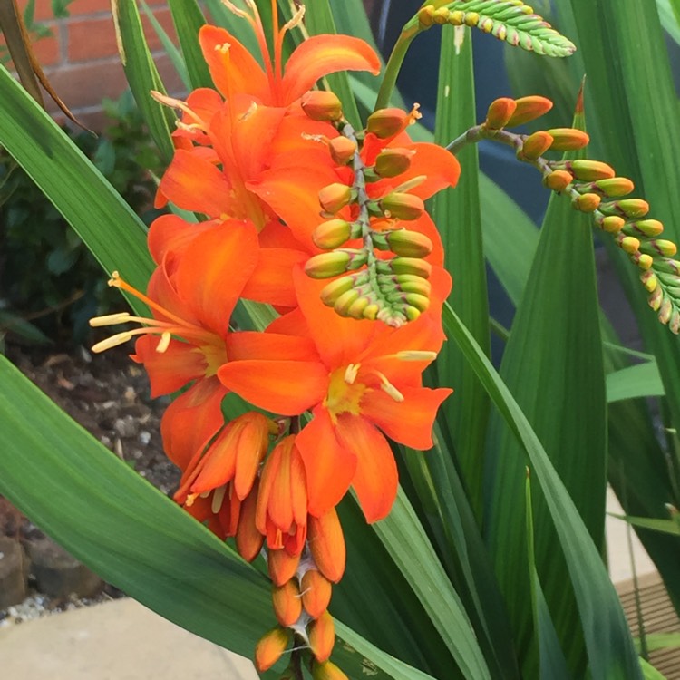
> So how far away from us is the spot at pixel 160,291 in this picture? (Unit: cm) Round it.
39 centimeters
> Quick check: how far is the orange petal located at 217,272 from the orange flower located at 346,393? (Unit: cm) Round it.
6 centimeters
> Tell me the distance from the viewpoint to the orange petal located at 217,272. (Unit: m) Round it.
0.37 meters
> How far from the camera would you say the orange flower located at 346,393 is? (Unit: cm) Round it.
39 centimeters
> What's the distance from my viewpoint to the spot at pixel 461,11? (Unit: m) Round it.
0.36 meters
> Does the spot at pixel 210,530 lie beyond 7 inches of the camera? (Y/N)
Y
